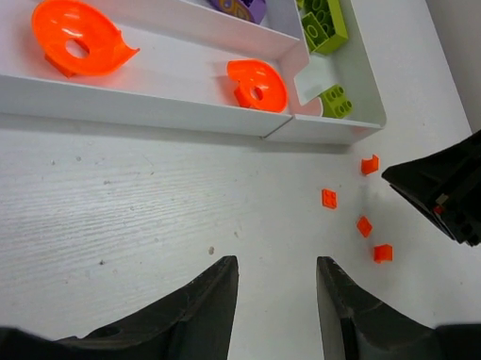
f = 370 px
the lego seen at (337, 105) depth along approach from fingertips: 235 mm
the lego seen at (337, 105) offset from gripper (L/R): 47 mm to the right
